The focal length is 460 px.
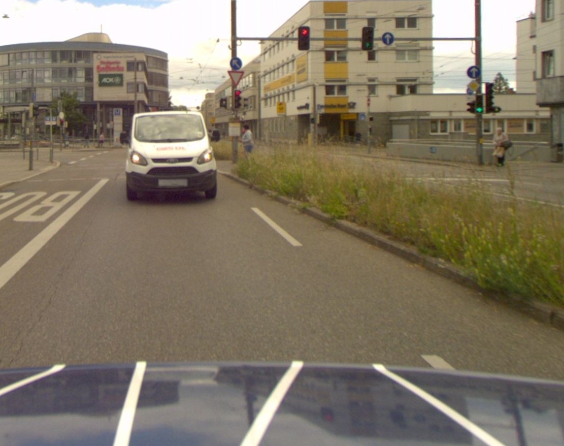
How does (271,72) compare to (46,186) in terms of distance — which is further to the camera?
(271,72)

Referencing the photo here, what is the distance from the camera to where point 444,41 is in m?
22.7

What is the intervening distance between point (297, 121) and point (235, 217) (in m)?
47.2

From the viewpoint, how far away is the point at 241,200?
10.8 metres

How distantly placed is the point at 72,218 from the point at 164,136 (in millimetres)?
4067

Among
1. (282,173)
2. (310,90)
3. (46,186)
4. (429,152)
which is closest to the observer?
(282,173)

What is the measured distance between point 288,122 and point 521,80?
28386 millimetres

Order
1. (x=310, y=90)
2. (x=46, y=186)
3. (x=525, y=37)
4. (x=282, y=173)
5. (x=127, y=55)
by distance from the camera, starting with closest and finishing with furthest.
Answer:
(x=282, y=173) → (x=46, y=186) → (x=310, y=90) → (x=525, y=37) → (x=127, y=55)

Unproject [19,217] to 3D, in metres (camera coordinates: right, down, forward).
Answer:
(-5.08, 0.02, 8.24)

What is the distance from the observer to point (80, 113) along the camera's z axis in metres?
68.9

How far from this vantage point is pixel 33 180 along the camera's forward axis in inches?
559

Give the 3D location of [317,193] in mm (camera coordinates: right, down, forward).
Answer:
(533, -540, 8818)

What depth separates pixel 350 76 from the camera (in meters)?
49.6

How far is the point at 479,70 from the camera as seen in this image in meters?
23.3

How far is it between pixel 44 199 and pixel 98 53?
6589 cm

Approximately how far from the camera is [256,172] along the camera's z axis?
12.4m

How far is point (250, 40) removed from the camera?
19.5 meters

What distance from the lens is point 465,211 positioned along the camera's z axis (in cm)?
566

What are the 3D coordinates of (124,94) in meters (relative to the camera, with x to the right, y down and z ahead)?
(-24.73, -19.93, 68.58)

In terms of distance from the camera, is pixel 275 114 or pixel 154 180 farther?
pixel 275 114

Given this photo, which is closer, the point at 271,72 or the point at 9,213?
the point at 9,213

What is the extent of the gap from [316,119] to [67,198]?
3679cm

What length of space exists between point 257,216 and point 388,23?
46.5 metres
